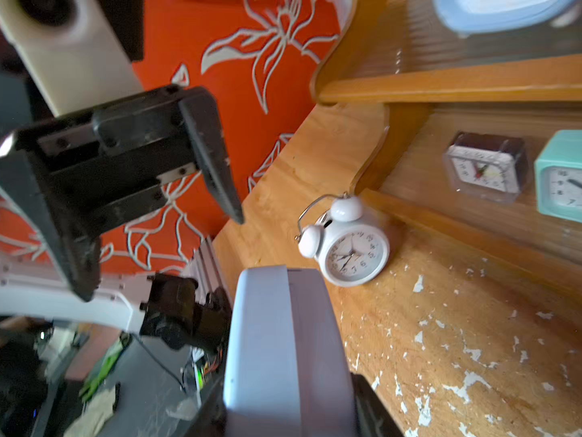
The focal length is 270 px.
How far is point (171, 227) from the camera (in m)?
0.701
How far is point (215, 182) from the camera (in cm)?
17.7
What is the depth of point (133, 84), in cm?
17.5
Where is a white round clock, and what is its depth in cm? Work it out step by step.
Pixel: (346, 243)
Endpoints: (316, 260), (372, 217)
Size in the image = sqrt((372 - 316)^2 + (260 - 217)^2) = 71 px
Physical size ≈ 7.6 cm
Distance from the camera = focal length * physical size / size in the image = 270 * 7.6 / 71 = 28.9 cm
